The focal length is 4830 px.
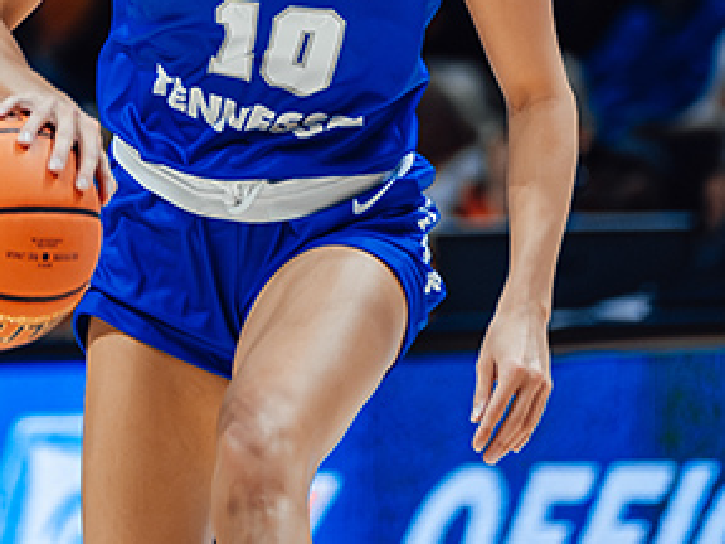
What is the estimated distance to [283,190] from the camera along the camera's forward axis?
7.95 meters

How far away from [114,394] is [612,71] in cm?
995

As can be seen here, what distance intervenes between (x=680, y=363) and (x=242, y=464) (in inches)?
168

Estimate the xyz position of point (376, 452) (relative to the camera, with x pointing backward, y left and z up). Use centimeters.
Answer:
(-1202, -3, -45)

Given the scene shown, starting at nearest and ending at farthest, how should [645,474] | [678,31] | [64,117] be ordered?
1. [64,117]
2. [645,474]
3. [678,31]

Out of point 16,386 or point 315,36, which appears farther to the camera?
point 16,386

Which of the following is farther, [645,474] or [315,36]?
[645,474]

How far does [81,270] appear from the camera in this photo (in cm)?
779

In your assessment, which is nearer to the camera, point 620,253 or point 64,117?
point 64,117

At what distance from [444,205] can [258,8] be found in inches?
300

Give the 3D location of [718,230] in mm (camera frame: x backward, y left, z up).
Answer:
(-12503, -918, 108)

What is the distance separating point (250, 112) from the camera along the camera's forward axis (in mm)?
7885

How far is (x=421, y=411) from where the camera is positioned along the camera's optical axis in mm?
11932

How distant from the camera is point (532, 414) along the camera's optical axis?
7463 mm

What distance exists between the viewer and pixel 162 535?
26.4ft

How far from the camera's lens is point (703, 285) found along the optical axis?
1197cm

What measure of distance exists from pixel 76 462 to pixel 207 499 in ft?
14.4

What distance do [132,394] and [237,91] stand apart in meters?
0.54

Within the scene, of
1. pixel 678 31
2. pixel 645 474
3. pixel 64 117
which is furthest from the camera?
pixel 678 31

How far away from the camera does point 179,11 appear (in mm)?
7889

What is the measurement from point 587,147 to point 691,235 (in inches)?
111

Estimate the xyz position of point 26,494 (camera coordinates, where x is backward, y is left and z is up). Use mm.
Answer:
(-12628, 879, -583)

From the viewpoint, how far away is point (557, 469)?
11.5m
